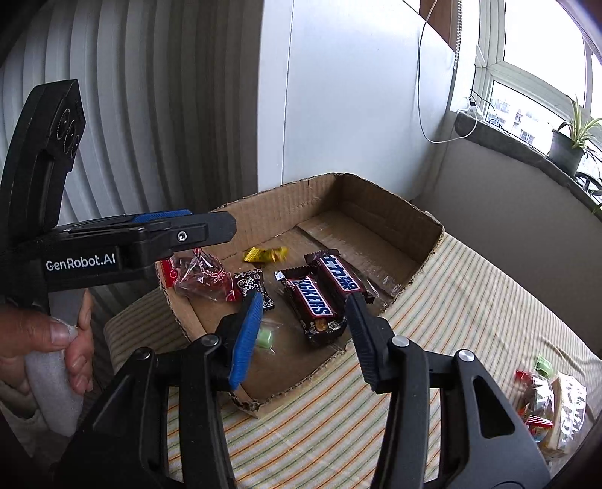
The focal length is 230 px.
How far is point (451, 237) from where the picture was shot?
1.031 ft

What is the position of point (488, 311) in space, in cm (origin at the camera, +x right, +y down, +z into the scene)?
(22.9, 9.1, 20.6)

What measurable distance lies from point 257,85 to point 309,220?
182mm

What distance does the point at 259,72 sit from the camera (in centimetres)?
17.4

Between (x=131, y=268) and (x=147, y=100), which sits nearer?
(x=131, y=268)

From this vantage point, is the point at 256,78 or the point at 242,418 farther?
the point at 256,78

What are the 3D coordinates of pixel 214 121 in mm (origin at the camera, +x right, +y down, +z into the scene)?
(-124, -165, 285)

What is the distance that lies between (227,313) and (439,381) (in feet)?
0.579

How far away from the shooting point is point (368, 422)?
12.8 cm

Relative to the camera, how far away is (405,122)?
0.414 m

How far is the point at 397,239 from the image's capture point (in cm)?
28.0

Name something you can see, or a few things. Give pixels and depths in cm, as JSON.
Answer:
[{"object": "green candy", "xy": [265, 337], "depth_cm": 16.6}]

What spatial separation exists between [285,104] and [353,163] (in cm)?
18.5

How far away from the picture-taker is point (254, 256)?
0.249m

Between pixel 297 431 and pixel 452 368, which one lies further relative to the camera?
pixel 297 431

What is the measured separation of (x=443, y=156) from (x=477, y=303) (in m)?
0.580

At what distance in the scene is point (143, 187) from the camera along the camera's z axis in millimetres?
279

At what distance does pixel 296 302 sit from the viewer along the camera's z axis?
0.643 ft
